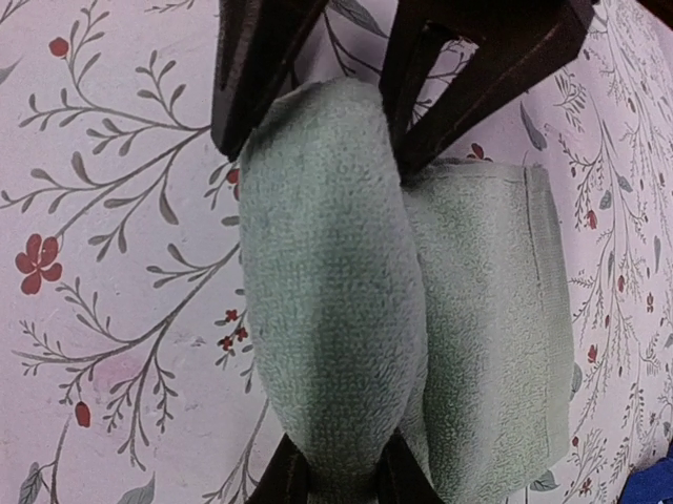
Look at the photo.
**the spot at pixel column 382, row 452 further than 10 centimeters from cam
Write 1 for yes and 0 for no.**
0

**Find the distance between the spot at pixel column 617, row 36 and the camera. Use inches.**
9.7 inches

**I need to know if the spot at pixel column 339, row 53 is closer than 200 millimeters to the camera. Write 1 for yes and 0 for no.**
1

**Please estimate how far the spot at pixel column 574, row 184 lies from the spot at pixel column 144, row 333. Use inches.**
8.4 inches

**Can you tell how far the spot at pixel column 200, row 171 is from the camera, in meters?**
0.104 meters

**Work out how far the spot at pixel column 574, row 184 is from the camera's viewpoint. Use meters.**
0.169 meters

